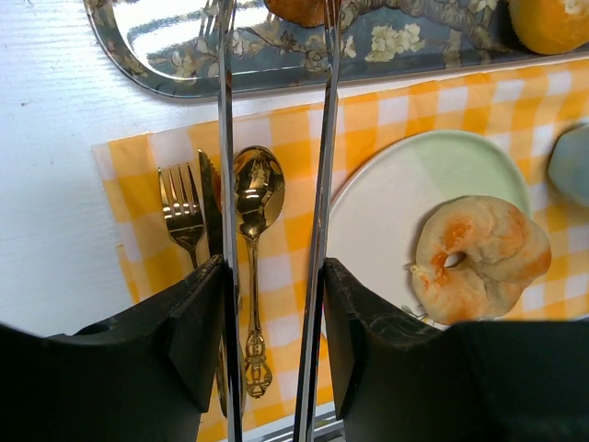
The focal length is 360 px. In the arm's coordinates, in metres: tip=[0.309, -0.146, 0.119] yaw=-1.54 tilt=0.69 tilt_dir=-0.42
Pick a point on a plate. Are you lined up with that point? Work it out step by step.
Plate: pixel (381, 209)
Where the gripper would land if it went straight down: (236, 218)
Offset right in the picture ≈ 0.114 m
Offset up in the picture ≈ -0.007 m (as if seen from straight overhead; perspective puts the point's pixel above the landing spot)
Picture right, in the arm's axes = (cos(yaw), sin(yaw)) = (cos(-1.54), sin(-1.54)) = (0.031, -1.000)
Picture up, in the arm's axes = (-sin(yaw), cos(yaw)) = (1.000, 0.031)
Move = offset right * picture right + offset up * picture up = 0.114 * (0.031, -1.000) + (-0.007) * (1.000, 0.031) = (-0.003, -0.114) m
Goal = tip + move = (0.309, -0.146) + (-0.003, -0.114) = (0.306, -0.260) m
Distance to move = sqrt((-0.003)^2 + (-0.114)^2) = 0.114 m
Lined up (within 0.02 m)? 0.114 >= 0.02, so no
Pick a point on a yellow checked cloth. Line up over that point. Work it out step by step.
Yellow checked cloth: pixel (520, 108)
Where the gripper would land if it went straight down: (236, 218)
Offset right in the picture ≈ 0.235 m
Offset up in the picture ≈ 0.069 m
Picture right, in the arm's axes = (cos(yaw), sin(yaw)) = (cos(-1.54), sin(-1.54)) = (0.031, -1.000)
Picture up, in the arm's axes = (-sin(yaw), cos(yaw)) = (1.000, 0.031)
Move = offset right * picture right + offset up * picture up = 0.235 * (0.031, -1.000) + 0.069 * (1.000, 0.031) = (0.076, -0.233) m
Goal = tip + move = (0.309, -0.146) + (0.076, -0.233) = (0.385, -0.379) m
Distance to move = sqrt(0.076^2 + (-0.233)^2) = 0.245 m
Lined up before moving (within 0.02 m)? 0.245 >= 0.02, so no
